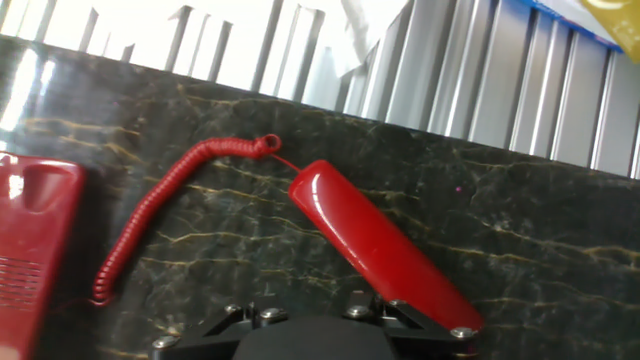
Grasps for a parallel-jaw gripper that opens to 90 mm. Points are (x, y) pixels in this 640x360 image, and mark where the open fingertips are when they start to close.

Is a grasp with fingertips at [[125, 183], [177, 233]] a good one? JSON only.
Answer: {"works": true}

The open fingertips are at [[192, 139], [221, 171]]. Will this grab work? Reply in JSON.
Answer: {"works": true}

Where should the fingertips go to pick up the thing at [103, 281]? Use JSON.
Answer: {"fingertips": [[150, 174], [179, 207]]}

